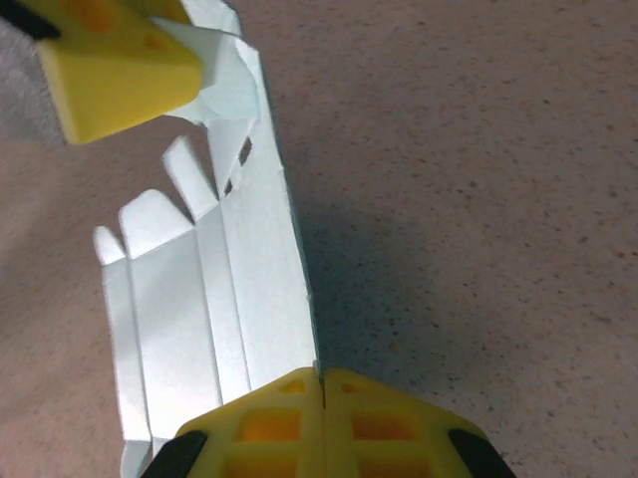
Relative to the camera, the point at [574, 173] sits at a depth of twenty-four centimetres.
Relative to the camera, the point at [28, 404] sits at a depth of thirty-six centimetres.
Relative to the camera, the point at [17, 34] sits at a depth of eight centimetres.
